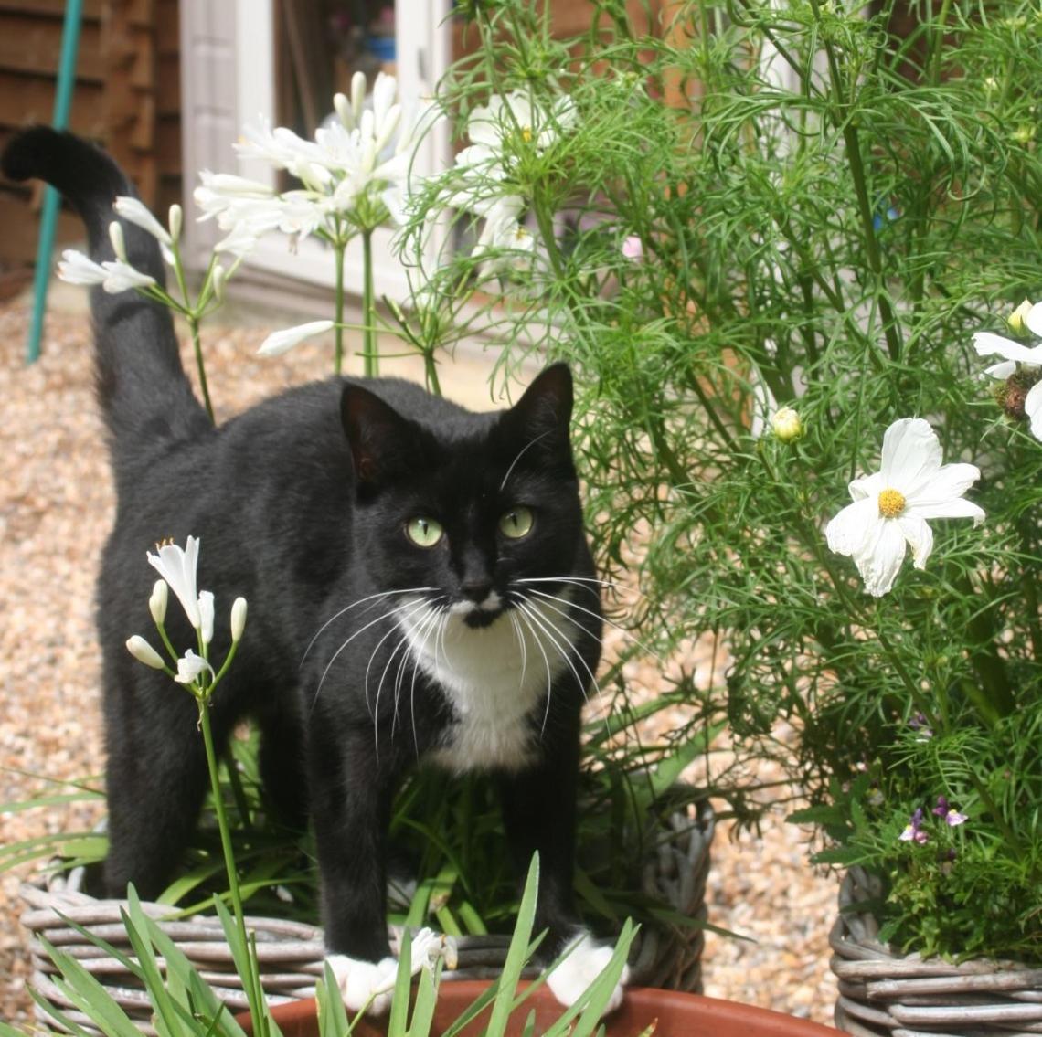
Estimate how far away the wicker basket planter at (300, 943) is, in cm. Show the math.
Edge pixels: (30, 943), (705, 896)
Actual size ≈ 31.0 cm
Size in the image = √((705 − 30)² + (943 − 896)²) = 677 px
Focal length ≈ 3250 px
Depth = focal length × actual size / size in the image = 3250 × 31.0 / 677 = 148.8 cm
